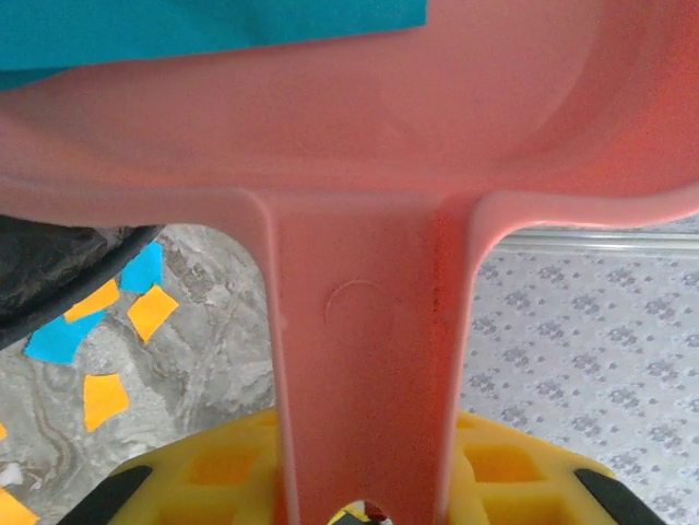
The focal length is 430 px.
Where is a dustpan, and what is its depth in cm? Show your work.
Pixel: (360, 142)
Opposite edges: (349, 38), (349, 502)
Size in the image = 502 - 38 = 464 px
True size: about 8.3 cm
Depth = focal length * true size / size in the image = 430 * 8.3 / 464 = 7.7 cm
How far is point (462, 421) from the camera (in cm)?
7.4
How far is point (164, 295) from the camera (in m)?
0.475
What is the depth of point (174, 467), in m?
0.061
